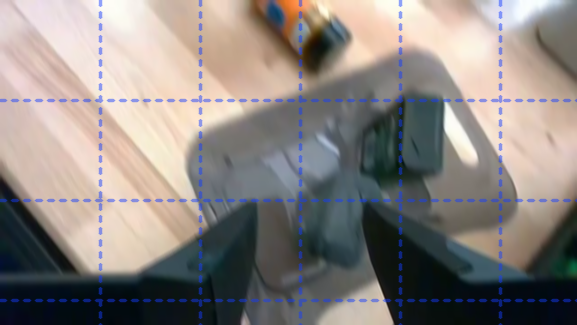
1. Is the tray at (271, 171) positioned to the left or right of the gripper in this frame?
Confirmed: left.
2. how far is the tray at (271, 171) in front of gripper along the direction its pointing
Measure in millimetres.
156 mm more.
